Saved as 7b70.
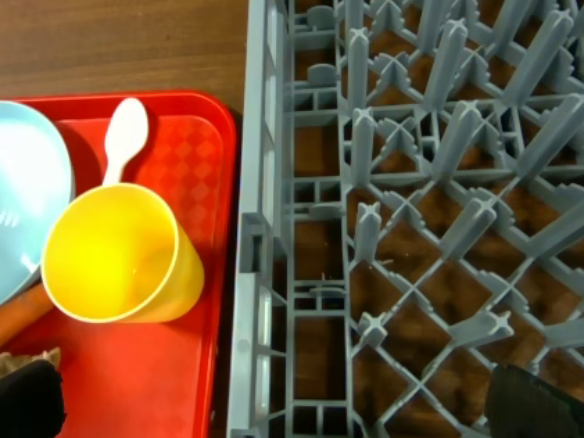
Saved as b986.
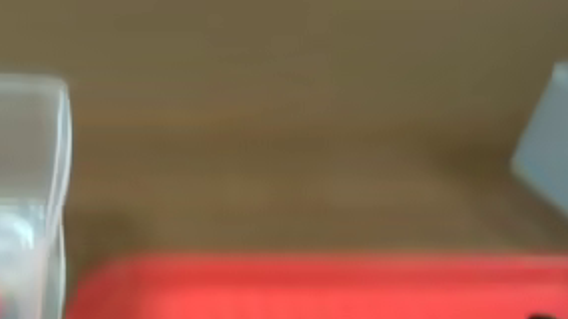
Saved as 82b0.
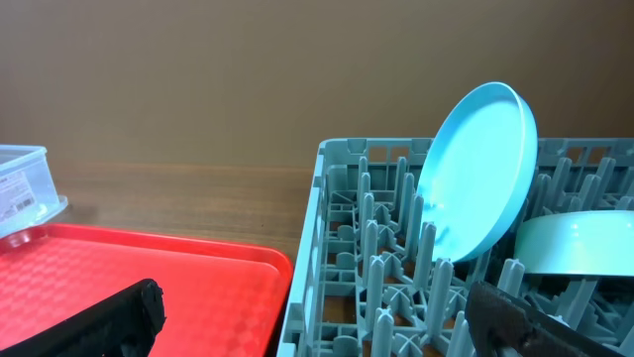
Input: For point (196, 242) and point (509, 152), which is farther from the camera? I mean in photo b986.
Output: Point (509, 152).
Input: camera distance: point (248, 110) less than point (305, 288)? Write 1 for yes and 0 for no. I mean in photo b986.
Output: 0
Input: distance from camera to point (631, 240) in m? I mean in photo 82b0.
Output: 0.222 metres.
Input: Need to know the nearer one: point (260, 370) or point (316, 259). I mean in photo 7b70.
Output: Point (260, 370).
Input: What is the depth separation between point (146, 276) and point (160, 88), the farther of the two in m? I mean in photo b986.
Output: 0.224 metres.
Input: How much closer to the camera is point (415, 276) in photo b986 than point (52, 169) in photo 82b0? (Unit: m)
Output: 0.228 metres.
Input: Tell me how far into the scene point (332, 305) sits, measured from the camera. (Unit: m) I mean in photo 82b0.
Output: 0.329 metres.
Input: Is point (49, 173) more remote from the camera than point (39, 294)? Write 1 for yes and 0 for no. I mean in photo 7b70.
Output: 1
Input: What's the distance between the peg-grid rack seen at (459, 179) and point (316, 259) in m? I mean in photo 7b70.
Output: 0.106 metres.
